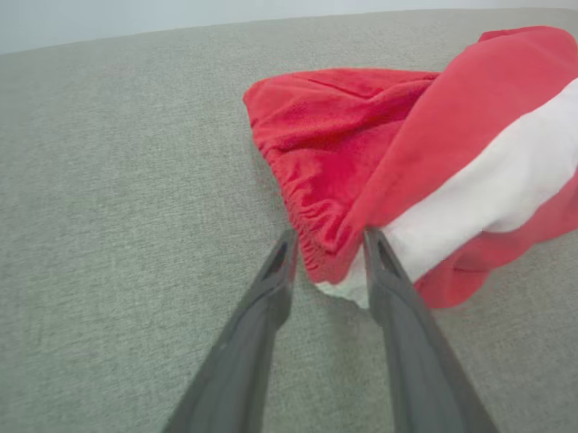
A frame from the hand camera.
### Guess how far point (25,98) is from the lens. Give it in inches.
9.9in

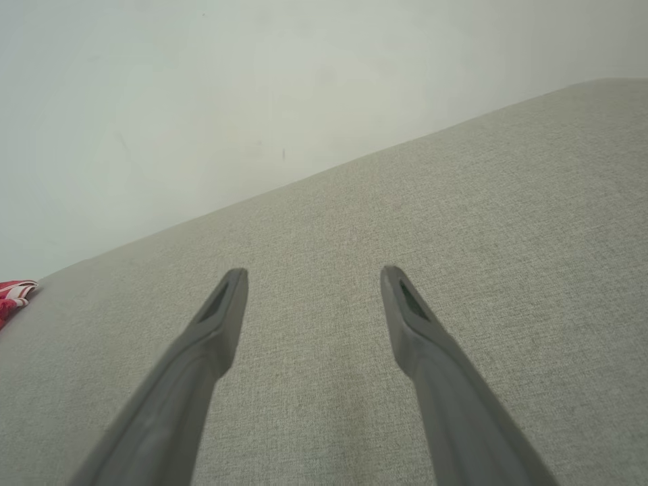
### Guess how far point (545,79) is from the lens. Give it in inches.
21.7in

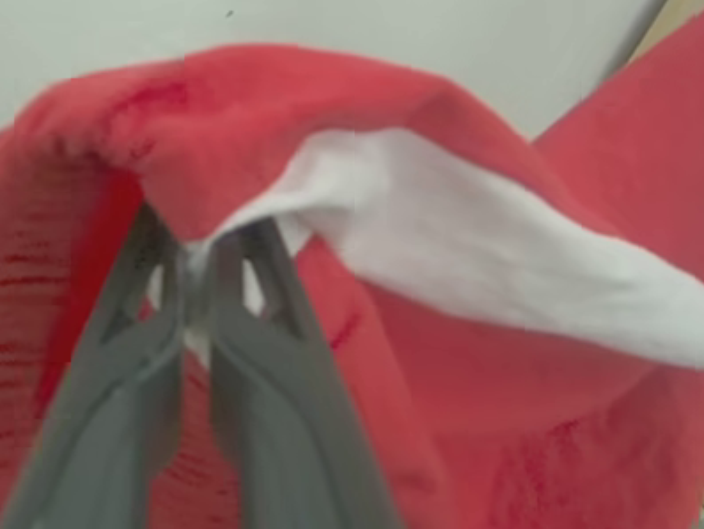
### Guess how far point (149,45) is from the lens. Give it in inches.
22.6in

